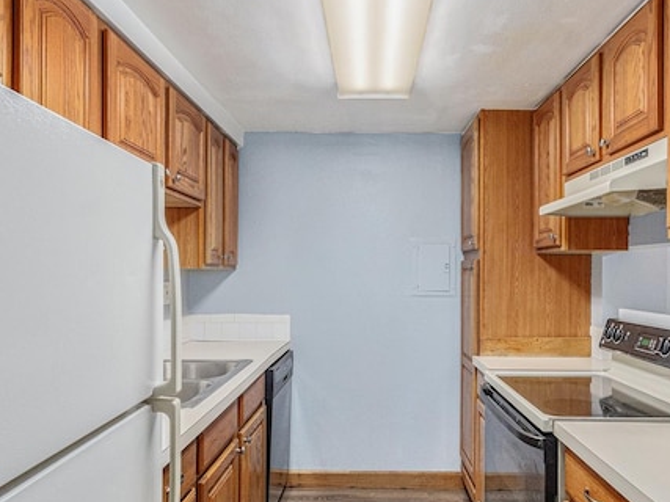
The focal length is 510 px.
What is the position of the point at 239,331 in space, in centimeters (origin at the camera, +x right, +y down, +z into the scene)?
(-58, 50, 318)

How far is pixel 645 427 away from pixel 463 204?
6.26 ft

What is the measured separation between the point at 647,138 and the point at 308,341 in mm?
2176

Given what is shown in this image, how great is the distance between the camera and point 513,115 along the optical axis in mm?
2665

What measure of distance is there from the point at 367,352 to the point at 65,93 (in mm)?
2214

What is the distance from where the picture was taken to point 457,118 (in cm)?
283

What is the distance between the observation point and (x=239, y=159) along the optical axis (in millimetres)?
3233

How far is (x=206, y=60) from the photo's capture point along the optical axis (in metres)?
2.13

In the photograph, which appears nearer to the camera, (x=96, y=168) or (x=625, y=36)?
(x=96, y=168)

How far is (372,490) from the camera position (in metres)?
3.02

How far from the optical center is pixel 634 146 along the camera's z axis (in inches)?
65.5

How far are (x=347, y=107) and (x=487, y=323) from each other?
1349 mm

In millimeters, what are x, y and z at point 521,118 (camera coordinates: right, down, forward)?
(1004, -708, 2663)

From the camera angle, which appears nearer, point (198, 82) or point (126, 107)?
point (126, 107)

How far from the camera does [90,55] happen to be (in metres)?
1.54

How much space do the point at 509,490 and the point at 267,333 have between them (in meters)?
1.78

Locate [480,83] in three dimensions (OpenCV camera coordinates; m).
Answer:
(0.67, -0.76, 2.28)

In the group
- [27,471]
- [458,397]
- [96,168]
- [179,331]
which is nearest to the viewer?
[27,471]

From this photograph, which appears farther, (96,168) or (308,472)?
(308,472)

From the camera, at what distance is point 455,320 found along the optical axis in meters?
3.09

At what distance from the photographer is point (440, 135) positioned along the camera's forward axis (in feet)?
10.3

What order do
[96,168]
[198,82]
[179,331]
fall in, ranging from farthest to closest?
[198,82], [179,331], [96,168]

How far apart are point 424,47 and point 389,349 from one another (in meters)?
1.82
